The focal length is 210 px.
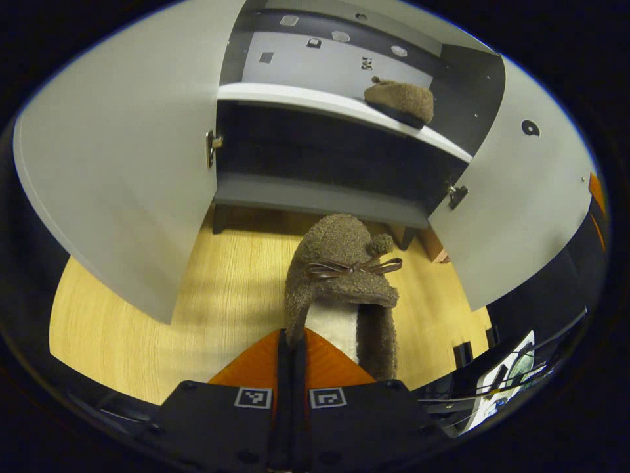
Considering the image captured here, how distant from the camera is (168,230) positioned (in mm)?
175

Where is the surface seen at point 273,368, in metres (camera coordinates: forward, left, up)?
(0.083, 0.018, -0.073)

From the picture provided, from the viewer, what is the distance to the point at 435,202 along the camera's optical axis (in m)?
0.438

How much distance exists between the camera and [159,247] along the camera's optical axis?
15.8 cm

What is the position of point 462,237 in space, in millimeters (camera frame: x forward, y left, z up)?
(344, -295, 0)

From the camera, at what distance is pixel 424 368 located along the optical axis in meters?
0.328

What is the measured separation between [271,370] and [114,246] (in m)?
0.131

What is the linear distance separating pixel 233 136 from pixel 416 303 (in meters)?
0.660

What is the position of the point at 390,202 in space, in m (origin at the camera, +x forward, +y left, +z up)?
(0.458, -0.176, 0.090)

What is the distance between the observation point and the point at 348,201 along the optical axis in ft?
1.336

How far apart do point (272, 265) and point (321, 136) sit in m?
0.400

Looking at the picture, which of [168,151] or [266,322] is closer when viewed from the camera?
[168,151]

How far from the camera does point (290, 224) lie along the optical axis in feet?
1.631

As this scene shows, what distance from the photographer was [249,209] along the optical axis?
1.619 feet

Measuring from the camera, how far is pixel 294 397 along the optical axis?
61mm

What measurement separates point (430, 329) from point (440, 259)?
0.805 feet

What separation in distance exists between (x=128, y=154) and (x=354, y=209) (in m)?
0.362

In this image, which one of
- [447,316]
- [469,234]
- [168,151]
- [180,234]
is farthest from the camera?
[447,316]

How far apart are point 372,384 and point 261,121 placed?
0.572m

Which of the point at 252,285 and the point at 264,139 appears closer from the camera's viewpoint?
the point at 252,285

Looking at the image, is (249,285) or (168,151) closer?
(168,151)

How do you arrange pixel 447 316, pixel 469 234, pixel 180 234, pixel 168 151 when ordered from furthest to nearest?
pixel 447 316
pixel 469 234
pixel 180 234
pixel 168 151

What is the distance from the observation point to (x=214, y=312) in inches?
12.25
